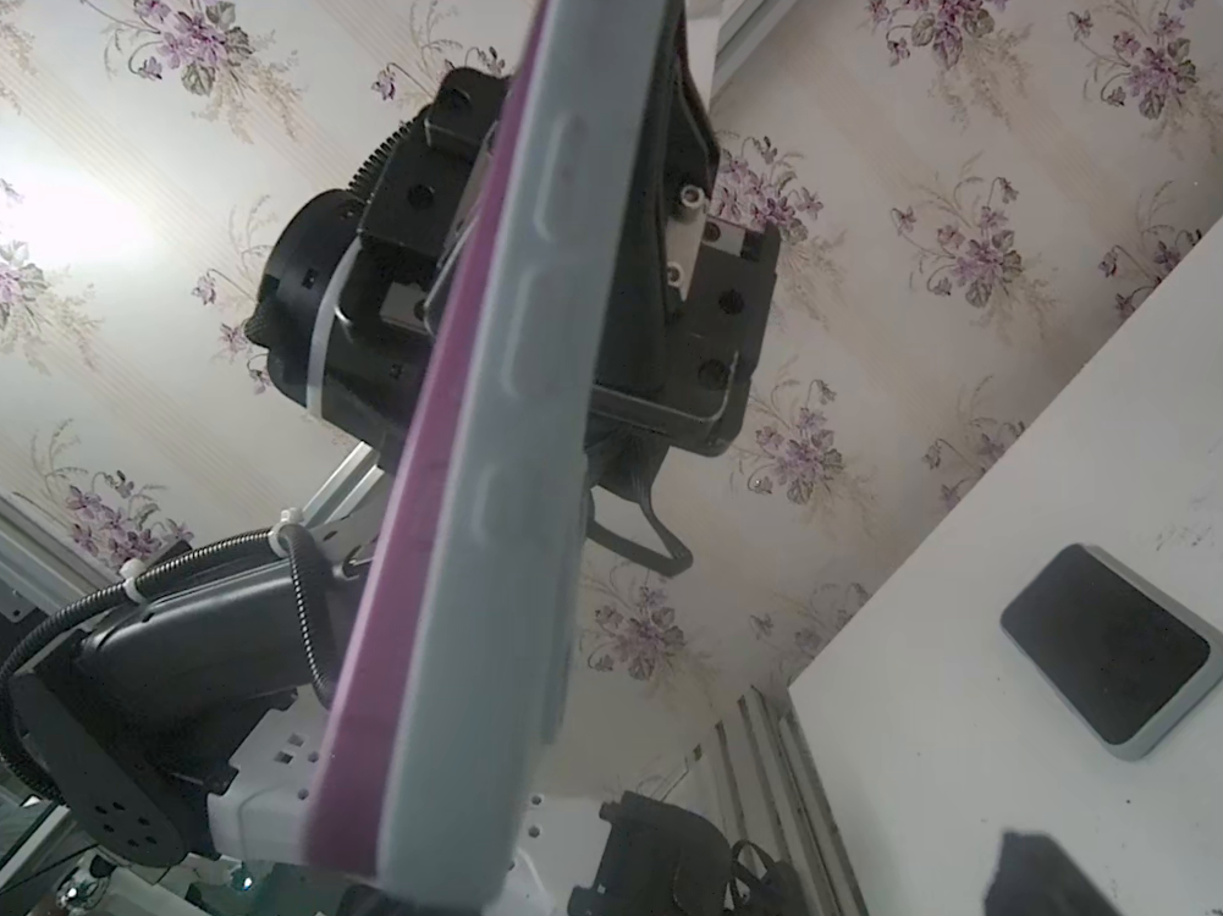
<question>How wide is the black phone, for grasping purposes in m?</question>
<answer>Around 0.076 m, I'd say.</answer>
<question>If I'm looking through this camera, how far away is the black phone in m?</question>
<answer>Approximately 0.457 m.</answer>
